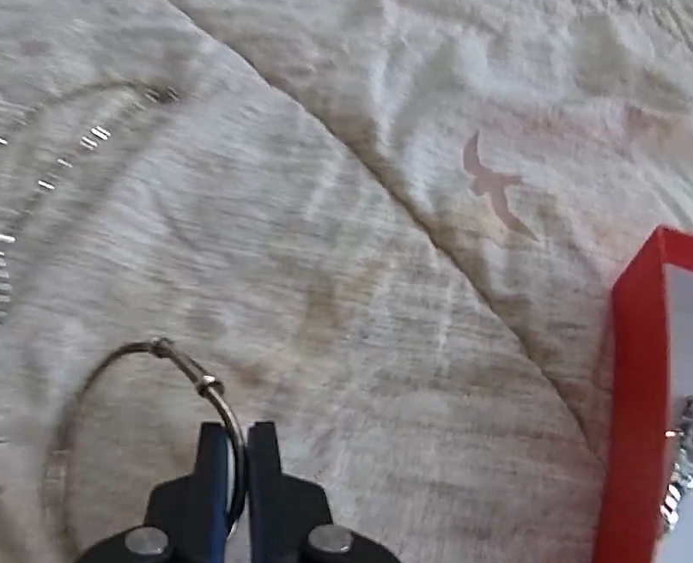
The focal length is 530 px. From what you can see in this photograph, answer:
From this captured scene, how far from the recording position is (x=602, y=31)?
0.929ft

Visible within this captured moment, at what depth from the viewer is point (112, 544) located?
69 mm

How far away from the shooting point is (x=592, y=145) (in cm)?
21.3

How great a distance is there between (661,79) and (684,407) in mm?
176

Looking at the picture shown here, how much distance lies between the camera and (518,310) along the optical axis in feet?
0.56

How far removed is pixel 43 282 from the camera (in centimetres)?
16.0

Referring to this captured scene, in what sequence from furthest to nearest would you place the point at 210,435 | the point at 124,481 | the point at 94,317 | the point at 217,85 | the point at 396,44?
the point at 396,44
the point at 217,85
the point at 94,317
the point at 124,481
the point at 210,435

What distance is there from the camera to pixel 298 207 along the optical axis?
0.18 m

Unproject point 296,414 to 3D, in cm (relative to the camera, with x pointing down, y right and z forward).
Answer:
(3.8, -1.4, 14.7)

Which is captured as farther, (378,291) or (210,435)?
(378,291)

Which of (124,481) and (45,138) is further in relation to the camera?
(45,138)

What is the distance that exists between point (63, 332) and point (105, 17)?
0.21 meters

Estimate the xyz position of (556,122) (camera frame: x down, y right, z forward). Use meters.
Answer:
(-0.070, 0.097, 0.216)

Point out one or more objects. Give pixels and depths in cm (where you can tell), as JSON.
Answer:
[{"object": "red jewelry box", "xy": [665, 408], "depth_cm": 12.2}, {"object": "thin silver bangle", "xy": [107, 398]}]

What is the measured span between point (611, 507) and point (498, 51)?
0.721 ft

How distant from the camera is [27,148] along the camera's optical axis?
198 mm

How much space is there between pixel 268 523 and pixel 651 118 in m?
0.25

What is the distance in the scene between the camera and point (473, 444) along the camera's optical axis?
146 millimetres
